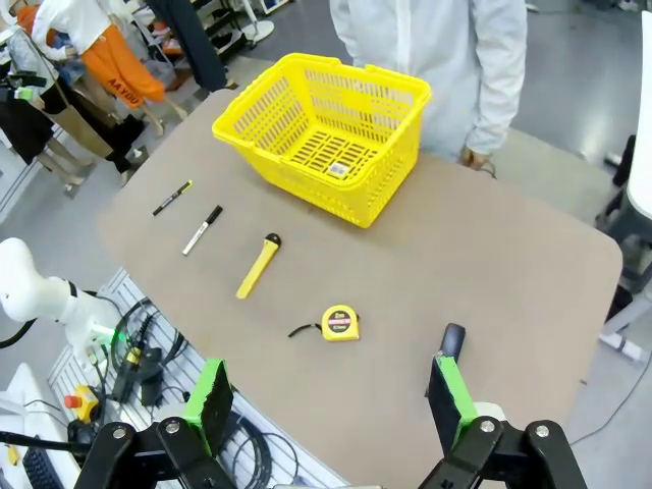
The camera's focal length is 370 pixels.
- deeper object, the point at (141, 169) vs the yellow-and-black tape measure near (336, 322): The point at (141, 169).
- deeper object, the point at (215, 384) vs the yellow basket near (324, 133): The yellow basket near (324, 133).
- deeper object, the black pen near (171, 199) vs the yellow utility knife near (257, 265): The black pen.
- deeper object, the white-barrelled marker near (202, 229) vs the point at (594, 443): The point at (594, 443).
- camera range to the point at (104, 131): 226 cm.
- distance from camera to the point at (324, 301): 65 cm.
